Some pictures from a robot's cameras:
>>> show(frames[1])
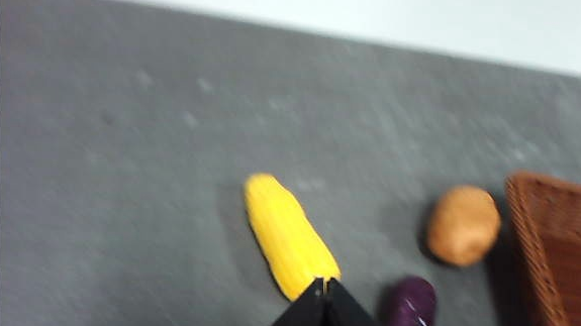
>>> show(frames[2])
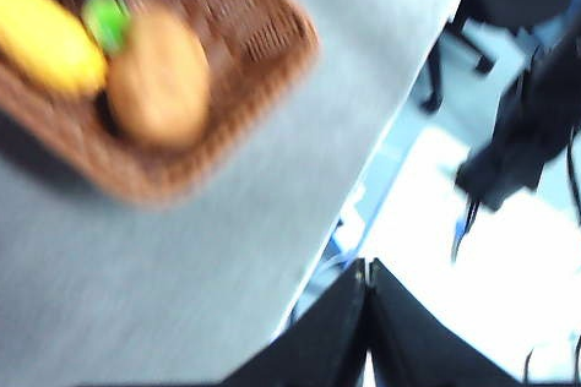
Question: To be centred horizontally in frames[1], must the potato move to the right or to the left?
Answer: Left

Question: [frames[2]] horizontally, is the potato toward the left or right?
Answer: Left

